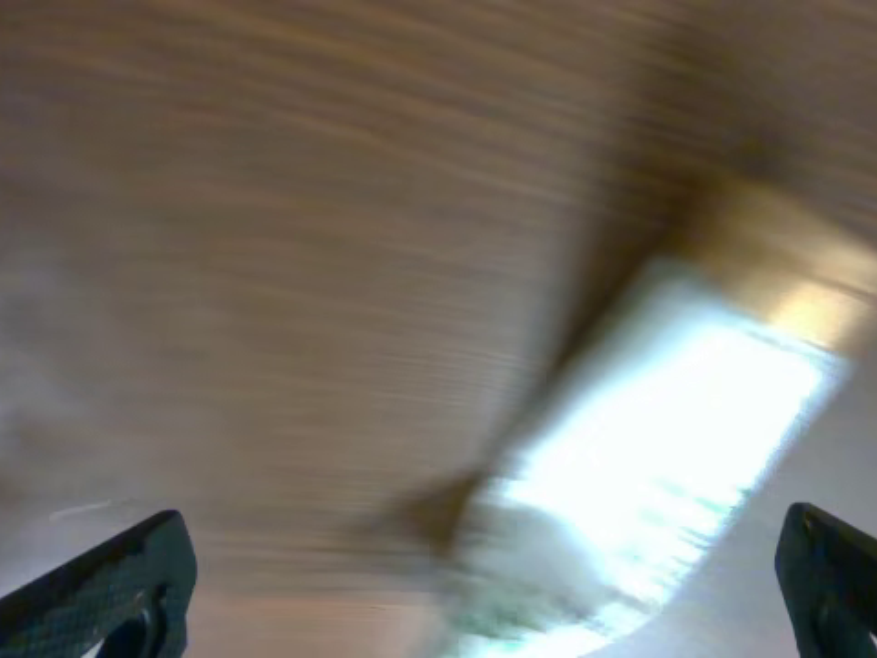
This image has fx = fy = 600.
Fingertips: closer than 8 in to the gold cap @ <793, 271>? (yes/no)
yes
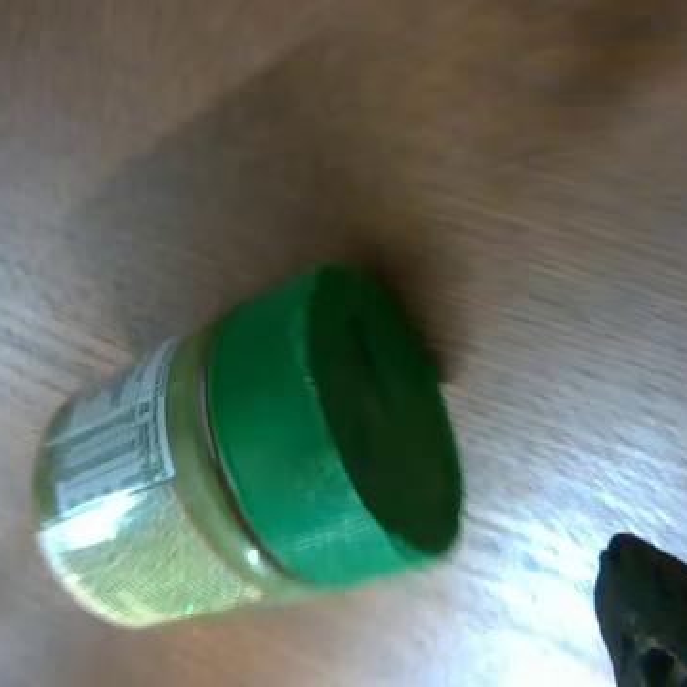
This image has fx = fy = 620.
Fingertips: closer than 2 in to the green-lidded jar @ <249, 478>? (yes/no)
yes
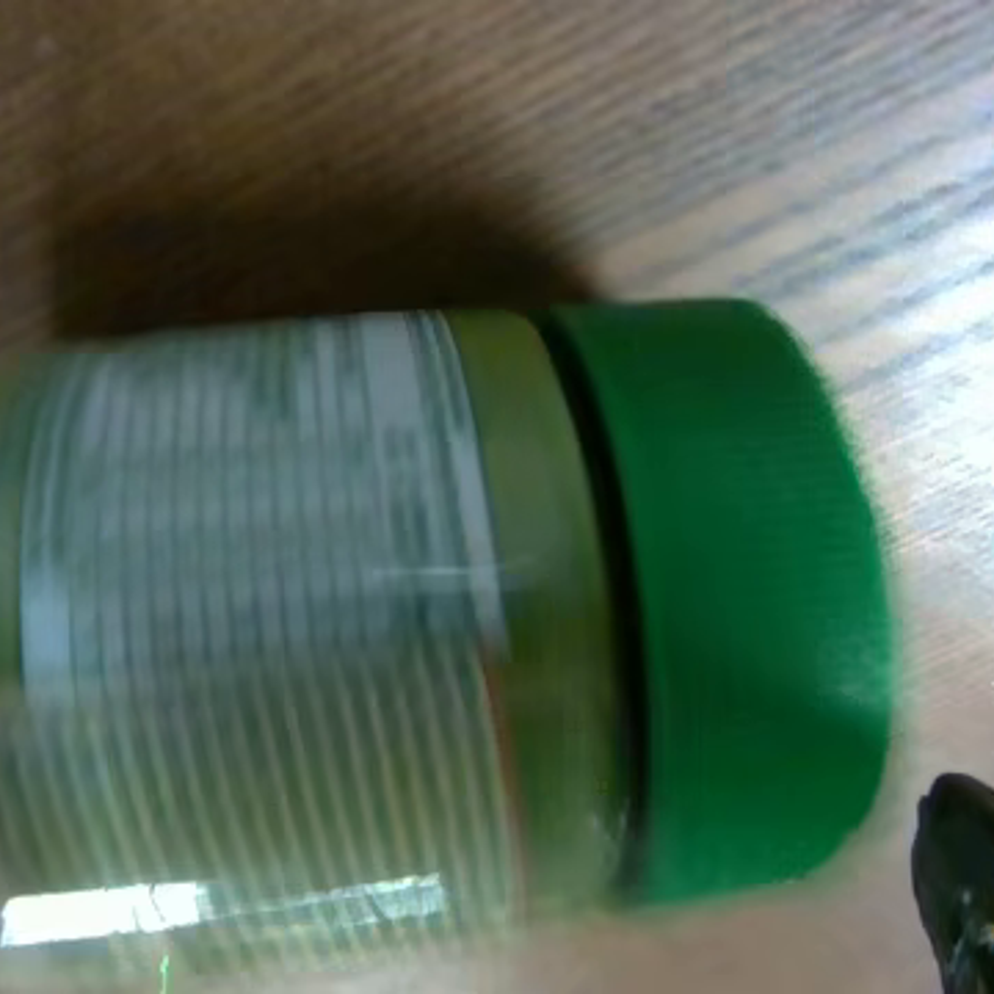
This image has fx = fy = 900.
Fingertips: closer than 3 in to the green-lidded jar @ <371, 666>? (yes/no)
yes
